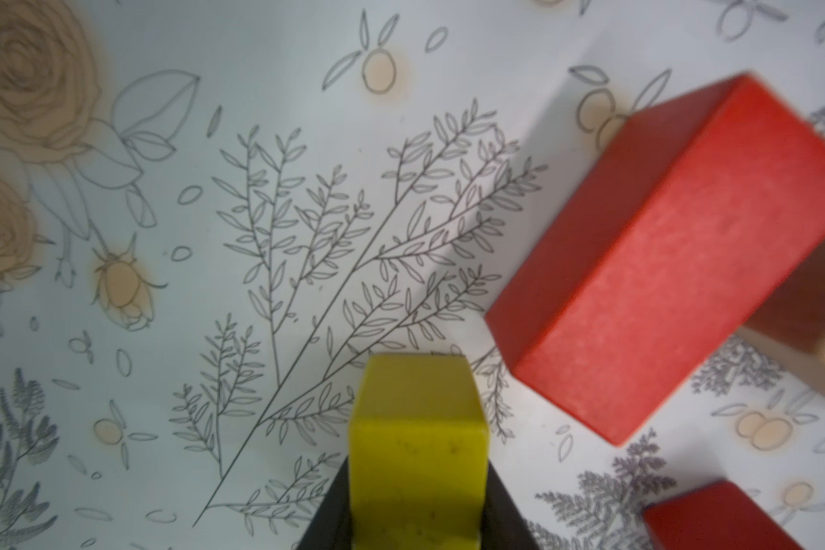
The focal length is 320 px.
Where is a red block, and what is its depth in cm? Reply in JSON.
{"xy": [716, 189], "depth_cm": 5.4}
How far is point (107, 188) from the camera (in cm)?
8.5
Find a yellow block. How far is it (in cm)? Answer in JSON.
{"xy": [417, 426], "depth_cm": 6.8}
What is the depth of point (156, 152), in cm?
8.2
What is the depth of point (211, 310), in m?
0.092
